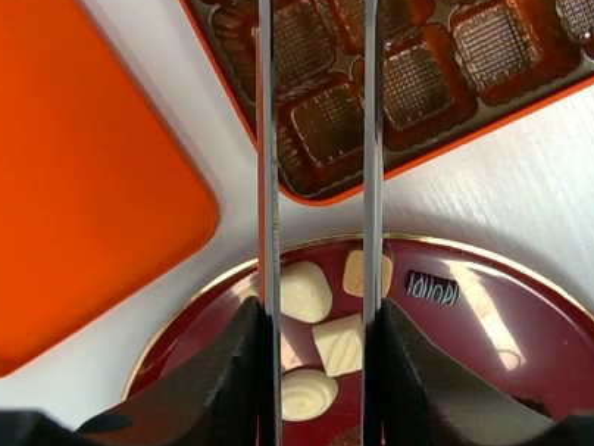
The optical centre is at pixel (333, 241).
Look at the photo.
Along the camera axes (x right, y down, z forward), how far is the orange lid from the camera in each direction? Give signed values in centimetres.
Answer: [-16.6, -2.8, 31.3]
